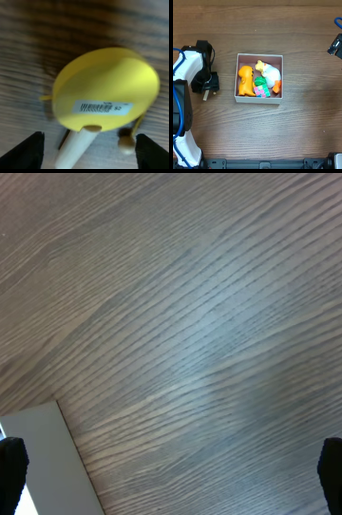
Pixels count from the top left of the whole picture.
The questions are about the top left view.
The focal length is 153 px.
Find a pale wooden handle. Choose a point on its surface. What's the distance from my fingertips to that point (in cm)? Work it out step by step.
Where the fingertips would meet: at (89, 138), depth ≈ 9.5 cm
Pale wooden handle: at (76, 148), depth ≈ 9.3 cm
Ahead = object depth − fingertip depth = 9.3 − 9.5 = -0.2 cm
Right of the fingertips ≈ -0.8 cm
Down from the fingertips ≈ 0.5 cm
Straight-line distance = √(ahead² + right² + down²) = √((-0.2)² + (-0.8)² + 0.5²) = 1.0 cm
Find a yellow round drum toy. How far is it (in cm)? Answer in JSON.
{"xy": [106, 94], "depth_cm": 6.5}
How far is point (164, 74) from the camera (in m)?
0.077
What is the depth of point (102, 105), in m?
0.070
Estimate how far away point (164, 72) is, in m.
0.076
